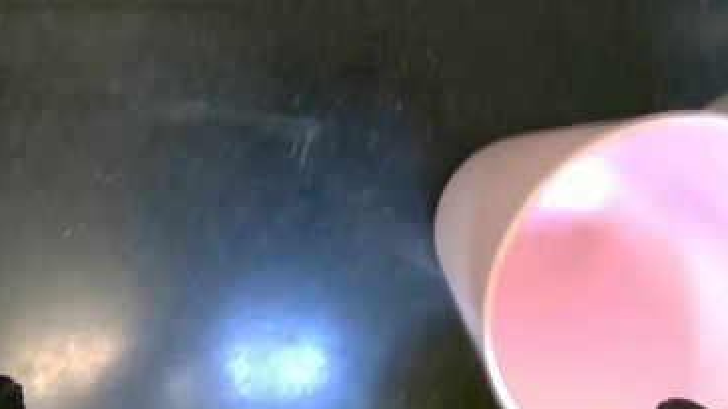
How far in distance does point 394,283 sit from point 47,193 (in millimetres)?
111

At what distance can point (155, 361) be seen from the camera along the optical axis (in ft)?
0.655

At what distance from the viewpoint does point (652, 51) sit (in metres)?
0.215

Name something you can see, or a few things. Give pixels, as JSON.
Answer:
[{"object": "pink cup", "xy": [658, 289]}]

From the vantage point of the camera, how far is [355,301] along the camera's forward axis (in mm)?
210

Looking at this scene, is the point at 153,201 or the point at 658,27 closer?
the point at 153,201

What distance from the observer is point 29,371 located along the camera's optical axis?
192 millimetres

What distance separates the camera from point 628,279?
0.202 m

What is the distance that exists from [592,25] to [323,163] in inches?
3.68

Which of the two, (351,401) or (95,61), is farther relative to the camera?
(351,401)

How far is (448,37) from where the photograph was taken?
20.2 cm

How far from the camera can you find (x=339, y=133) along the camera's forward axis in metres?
0.200

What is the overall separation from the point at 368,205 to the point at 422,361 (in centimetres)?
5.7

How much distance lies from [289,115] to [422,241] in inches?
2.29

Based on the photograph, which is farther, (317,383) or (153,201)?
(317,383)

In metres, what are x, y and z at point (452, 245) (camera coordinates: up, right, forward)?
(-0.011, 0.023, 0.176)

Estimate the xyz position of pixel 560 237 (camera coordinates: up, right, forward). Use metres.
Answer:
(-0.011, 0.063, 0.217)

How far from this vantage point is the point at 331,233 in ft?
0.671
